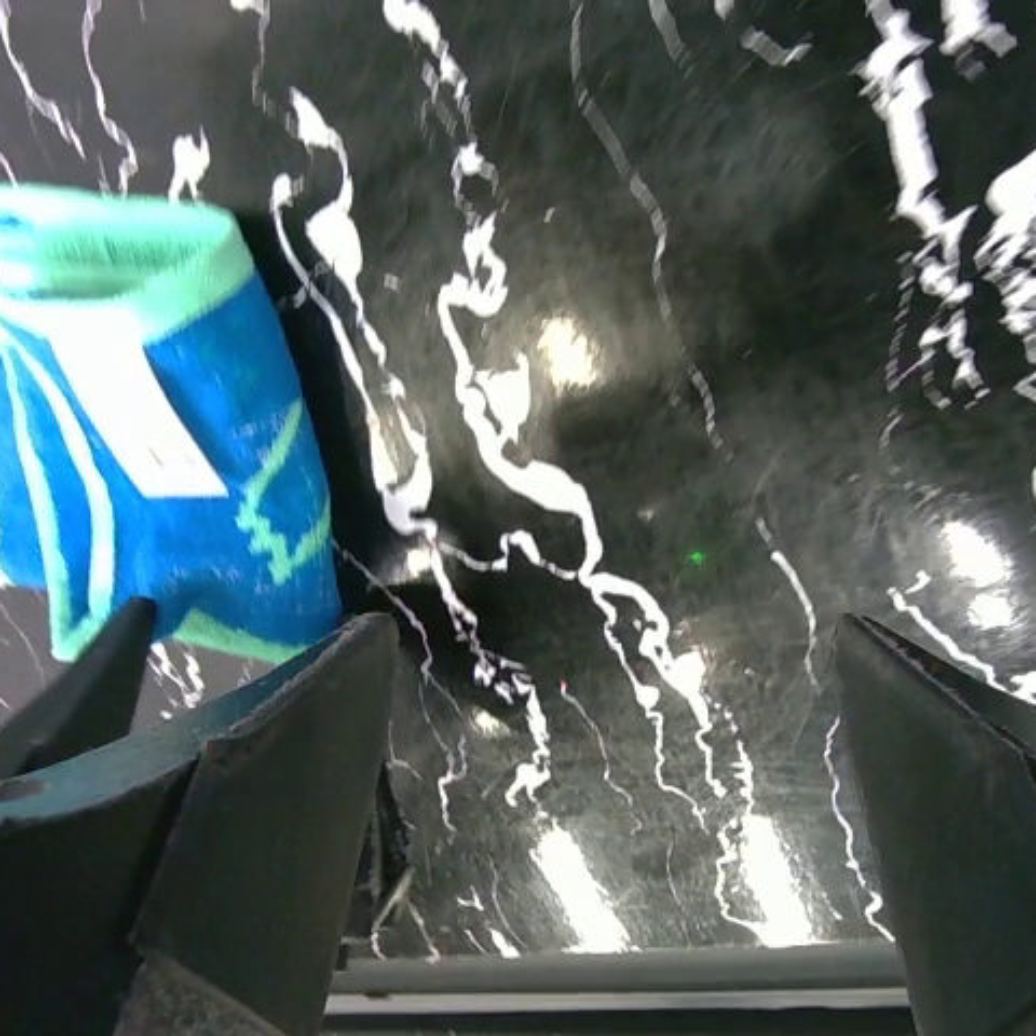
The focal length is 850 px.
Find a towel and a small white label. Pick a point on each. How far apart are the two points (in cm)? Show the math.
Towel: pixel (121, 452), depth ≈ 23.2 cm
Small white label: pixel (106, 367), depth ≈ 21.1 cm
Gap in the image plane ≈ 2.1 cm
Depth gap = 23.2 − 21.1 = 2.1 cm
Distance = √(gap in the image plane² + depth gap²) = √(2.1² + 2.1²) = 3.0 cm
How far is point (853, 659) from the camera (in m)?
0.139
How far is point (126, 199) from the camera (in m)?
0.239
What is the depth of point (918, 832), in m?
0.108
